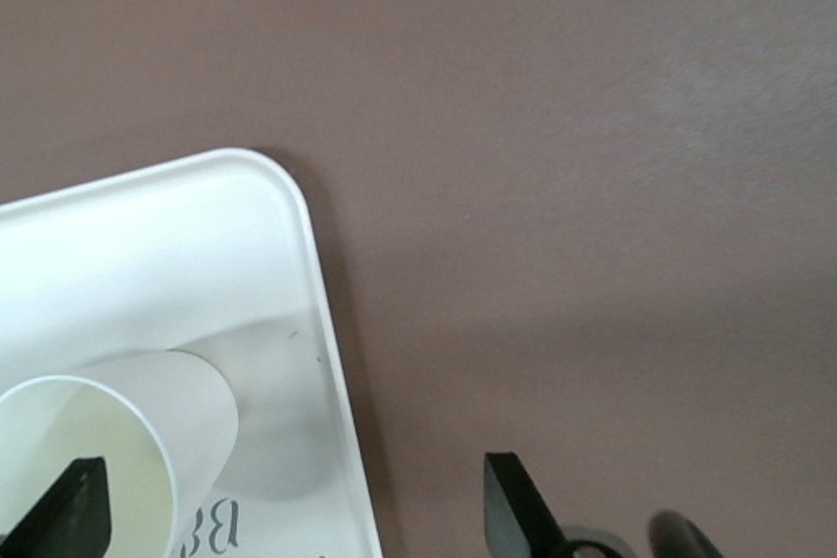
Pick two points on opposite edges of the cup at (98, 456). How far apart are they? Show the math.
True size: about 7.3 cm
Edge pixels: (4, 394), (192, 519)
Apparent size = sqrt((192 - 4)^2 + (519 - 394)^2) = 226 px
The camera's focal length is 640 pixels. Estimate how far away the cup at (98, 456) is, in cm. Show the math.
Distance = focal length * true size / apparent size = 640 * 7.3 / 226 = 20.7 cm
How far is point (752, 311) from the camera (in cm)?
23.2
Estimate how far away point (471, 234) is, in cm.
25.2
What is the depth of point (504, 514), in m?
0.128
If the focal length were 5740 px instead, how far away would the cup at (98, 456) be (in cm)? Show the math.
Distance = focal length * true size / apparent size = 5740 * 7.3 / 226 = 185.4 cm
